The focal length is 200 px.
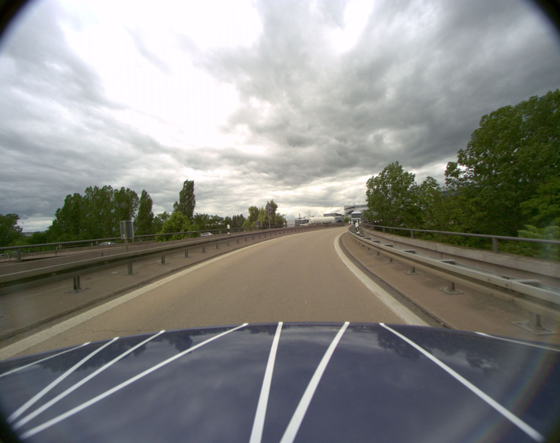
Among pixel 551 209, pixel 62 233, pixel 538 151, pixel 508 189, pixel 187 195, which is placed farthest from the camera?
pixel 62 233

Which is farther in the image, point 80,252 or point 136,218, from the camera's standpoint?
point 136,218

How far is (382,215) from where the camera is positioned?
1579 inches

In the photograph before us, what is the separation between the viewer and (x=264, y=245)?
1379 cm

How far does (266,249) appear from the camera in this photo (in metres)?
11.6

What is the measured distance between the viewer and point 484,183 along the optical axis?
28344 mm

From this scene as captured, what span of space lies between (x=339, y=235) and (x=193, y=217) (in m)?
44.8

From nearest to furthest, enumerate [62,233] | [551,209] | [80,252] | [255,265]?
1. [255,265]
2. [551,209]
3. [80,252]
4. [62,233]

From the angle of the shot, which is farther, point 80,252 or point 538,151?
point 80,252

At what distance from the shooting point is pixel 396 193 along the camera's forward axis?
110ft

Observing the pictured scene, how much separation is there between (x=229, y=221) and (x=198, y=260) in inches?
1934

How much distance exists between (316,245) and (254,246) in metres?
4.12

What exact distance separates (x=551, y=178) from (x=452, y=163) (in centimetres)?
1299

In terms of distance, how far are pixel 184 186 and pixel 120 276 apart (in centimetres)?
5237

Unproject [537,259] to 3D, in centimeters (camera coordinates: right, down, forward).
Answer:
(2146, 295, 1647)

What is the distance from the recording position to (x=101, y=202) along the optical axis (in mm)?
63382

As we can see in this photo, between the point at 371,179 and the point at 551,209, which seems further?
the point at 371,179

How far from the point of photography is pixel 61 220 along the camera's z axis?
6775 cm

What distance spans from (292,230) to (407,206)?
22.4 meters

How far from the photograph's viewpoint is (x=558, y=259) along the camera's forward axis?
15870 mm

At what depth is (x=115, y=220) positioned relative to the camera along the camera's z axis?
6814 centimetres

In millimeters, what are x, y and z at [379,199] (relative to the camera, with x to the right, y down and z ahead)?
(18671, -4680, 37467)

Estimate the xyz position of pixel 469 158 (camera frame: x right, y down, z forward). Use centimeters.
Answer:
(3135, -1072, 3266)
